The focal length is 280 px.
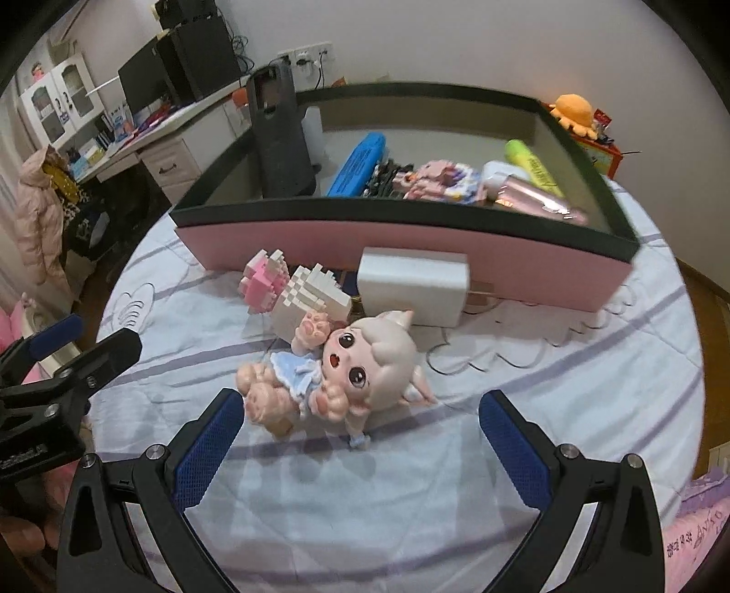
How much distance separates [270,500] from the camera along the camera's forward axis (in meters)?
0.107

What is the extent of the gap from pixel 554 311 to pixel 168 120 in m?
1.177

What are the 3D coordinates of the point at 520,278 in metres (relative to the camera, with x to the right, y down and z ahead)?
(0.083, -0.018, 0.128)

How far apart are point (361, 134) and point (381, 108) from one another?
4.1 cm

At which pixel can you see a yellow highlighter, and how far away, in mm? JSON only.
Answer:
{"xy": [534, 167], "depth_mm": 181}

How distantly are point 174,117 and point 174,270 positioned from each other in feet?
3.016

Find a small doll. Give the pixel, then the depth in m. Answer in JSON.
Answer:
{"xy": [347, 370], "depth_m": 0.105}

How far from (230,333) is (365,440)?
102 mm

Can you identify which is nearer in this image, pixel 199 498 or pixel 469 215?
pixel 199 498

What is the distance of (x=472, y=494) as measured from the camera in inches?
3.83

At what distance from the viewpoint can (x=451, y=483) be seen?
10.2 centimetres

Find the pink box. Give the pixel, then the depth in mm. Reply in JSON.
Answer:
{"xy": [532, 271], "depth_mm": 121}

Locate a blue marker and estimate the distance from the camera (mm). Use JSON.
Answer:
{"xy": [358, 162], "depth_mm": 205}

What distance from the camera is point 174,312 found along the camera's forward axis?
17.6 centimetres

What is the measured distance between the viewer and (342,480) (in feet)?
0.363

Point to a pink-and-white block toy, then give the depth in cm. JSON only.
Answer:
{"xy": [265, 283], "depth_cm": 12.4}

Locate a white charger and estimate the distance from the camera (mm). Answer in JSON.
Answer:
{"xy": [413, 285], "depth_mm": 121}

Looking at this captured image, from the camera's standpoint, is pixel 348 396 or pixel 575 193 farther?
pixel 575 193

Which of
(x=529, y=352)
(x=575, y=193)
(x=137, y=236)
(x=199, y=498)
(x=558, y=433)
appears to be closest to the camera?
(x=199, y=498)

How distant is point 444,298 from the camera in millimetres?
122

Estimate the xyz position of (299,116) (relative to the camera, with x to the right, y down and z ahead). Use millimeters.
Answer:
(-50, -163, 188)

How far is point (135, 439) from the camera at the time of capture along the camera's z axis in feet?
0.416

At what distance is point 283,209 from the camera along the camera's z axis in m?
0.130
